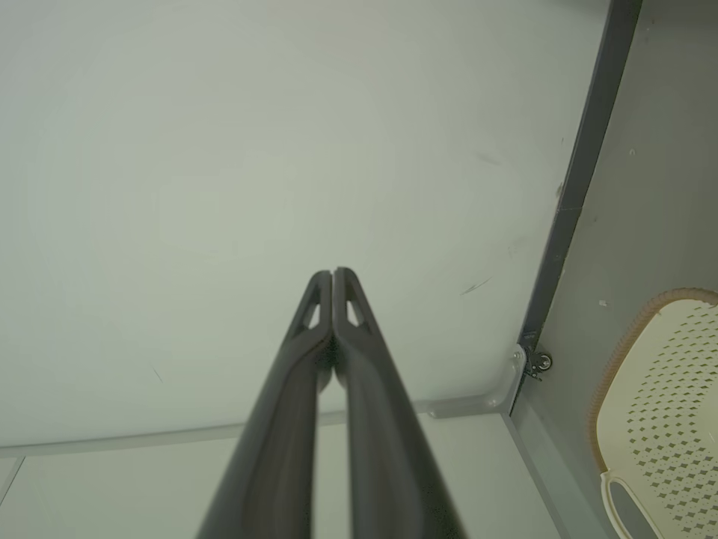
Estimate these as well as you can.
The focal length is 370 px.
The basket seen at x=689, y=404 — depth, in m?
I'd say 0.491m.

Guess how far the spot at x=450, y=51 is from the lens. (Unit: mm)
The spot at x=450, y=51 sits about 487mm away.

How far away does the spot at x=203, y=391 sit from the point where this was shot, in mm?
Close to 782mm.

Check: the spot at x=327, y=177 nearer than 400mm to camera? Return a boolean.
false

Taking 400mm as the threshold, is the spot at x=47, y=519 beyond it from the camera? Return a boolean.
true

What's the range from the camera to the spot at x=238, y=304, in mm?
The camera is 665mm from the spot at x=238, y=304.

